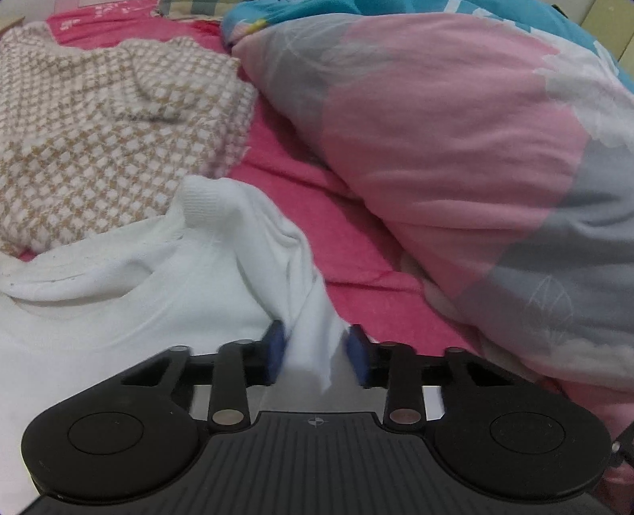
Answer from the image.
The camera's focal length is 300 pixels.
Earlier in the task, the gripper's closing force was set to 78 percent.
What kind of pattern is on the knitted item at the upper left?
A tan and white checked pattern
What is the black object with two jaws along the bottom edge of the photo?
It is the gripper that the camera is looking out over.
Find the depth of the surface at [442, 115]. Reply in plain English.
The surface at [442, 115] appears at a camera distance of 154 mm.
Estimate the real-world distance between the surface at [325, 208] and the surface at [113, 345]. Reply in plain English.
Going straight from the surface at [325, 208] to the surface at [113, 345] covers 183 mm.
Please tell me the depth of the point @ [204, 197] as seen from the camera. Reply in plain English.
In camera coordinates, the point @ [204, 197] has a depth of 155 mm.
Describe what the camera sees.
A black two-jaw gripper is at the bottom of the view, over a white garment lying on bright pink fabric. A tan and white patterned knit item lies at the upper left, and a puffy pink and grey quilt or pillow fills the right side. A strip of blue fabric shows along the top.
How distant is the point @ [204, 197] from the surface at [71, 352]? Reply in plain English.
A straight line from the surface at [71, 352] to the point @ [204, 197] would be 114 mm long.
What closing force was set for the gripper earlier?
78 percent
